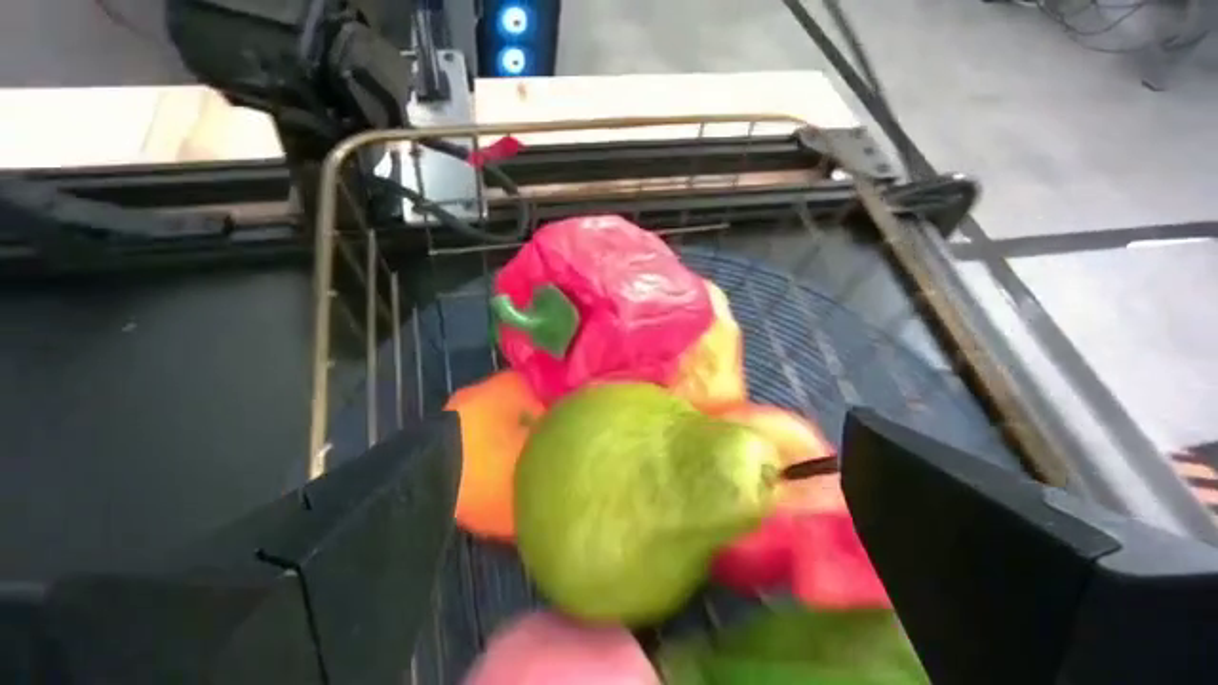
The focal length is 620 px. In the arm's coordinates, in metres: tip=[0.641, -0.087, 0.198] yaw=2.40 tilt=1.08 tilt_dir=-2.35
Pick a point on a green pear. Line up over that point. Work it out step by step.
Green pear: at (638, 497)
Going straight down, the gripper lands at: (623, 583)
Error right in the picture: about 0.002 m
Error up in the picture: about 0.018 m
Picture right, in the arm's axes = (cos(yaw), sin(yaw)) = (cos(2.40), sin(2.40)) = (-0.737, 0.675)
Picture up, in the arm's axes = (-sin(yaw), cos(yaw)) = (-0.675, -0.737)
Move = error right * picture right + error up * picture up = 0.002 * (-0.737, 0.675) + 0.018 * (-0.675, -0.737) = (-0.014, -0.012) m
Goal = tip + move = (0.641, -0.087) + (-0.014, -0.012) = (0.627, -0.099) m
Distance to move = sqrt((-0.014)^2 + (-0.012)^2) = 0.018 m
Lined up before the move (within 0.02 m)? 0.018 < 0.02, so yes
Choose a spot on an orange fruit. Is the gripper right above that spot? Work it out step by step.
Orange fruit: at (491, 457)
Going straight down, the gripper lands at: (623, 583)
Error right in the picture: about -0.044 m
Error up in the picture: about 0.055 m
Picture right, in the arm's axes = (cos(yaw), sin(yaw)) = (cos(2.40), sin(2.40)) = (-0.737, 0.675)
Picture up, in the arm's axes = (-sin(yaw), cos(yaw)) = (-0.675, -0.737)
Move = error right * picture right + error up * picture up = -0.044 * (-0.737, 0.675) + 0.055 * (-0.675, -0.737) = (-0.005, -0.070) m
Goal = tip + move = (0.641, -0.087) + (-0.005, -0.070) = (0.636, -0.157) m
Distance to move = sqrt((-0.005)^2 + (-0.070)^2) = 0.070 m
Lined up (within 0.02 m)? 0.070 >= 0.02, so no
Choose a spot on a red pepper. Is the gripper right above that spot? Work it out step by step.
Red pepper: at (609, 303)
Going straight down, the gripper lands at: (623, 583)
Error right in the picture: about -0.006 m
Error up in the picture: about 0.078 m
Picture right, in the arm's axes = (cos(yaw), sin(yaw)) = (cos(2.40), sin(2.40)) = (-0.737, 0.675)
Picture up, in the arm's axes = (-sin(yaw), cos(yaw)) = (-0.675, -0.737)
Move = error right * picture right + error up * picture up = -0.006 * (-0.737, 0.675) + 0.078 * (-0.675, -0.737) = (-0.048, -0.062) m
Goal = tip + move = (0.641, -0.087) + (-0.048, -0.062) = (0.593, -0.149) m
Distance to move = sqrt((-0.048)^2 + (-0.062)^2) = 0.078 m
Lined up (within 0.02 m)? 0.078 >= 0.02, so no
